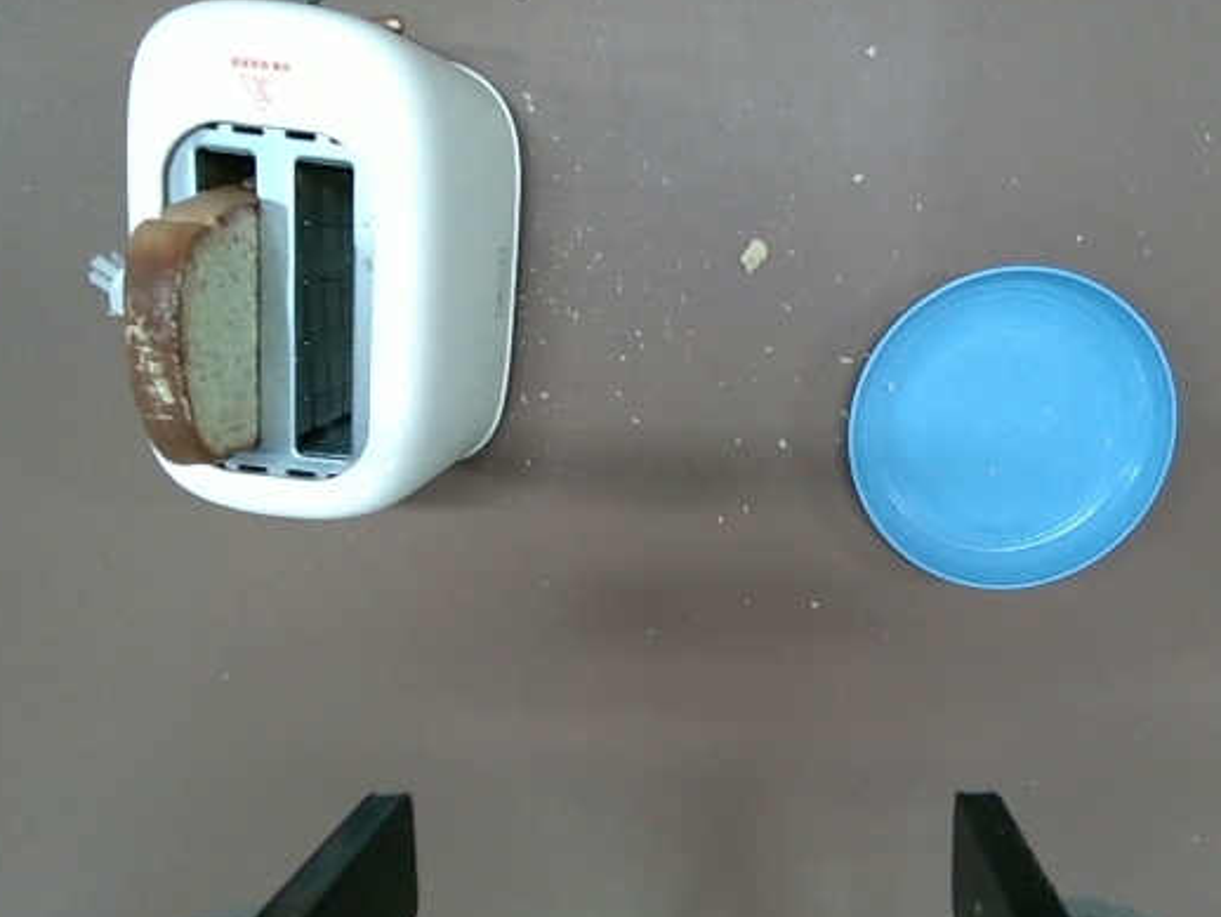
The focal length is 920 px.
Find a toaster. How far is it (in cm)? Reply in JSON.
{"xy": [373, 149], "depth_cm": 37.8}
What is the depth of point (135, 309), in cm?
32.7
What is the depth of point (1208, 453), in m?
0.57
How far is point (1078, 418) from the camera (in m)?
0.56
